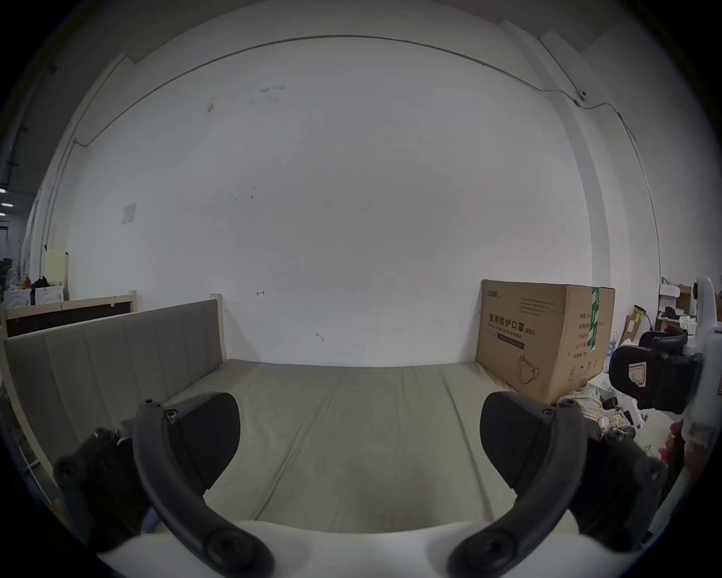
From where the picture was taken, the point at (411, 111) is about 103.2 centimetres away.
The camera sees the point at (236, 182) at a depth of 103.3 centimetres.
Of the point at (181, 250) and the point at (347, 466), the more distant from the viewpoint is the point at (181, 250).
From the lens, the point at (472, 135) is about 104.9 centimetres away.
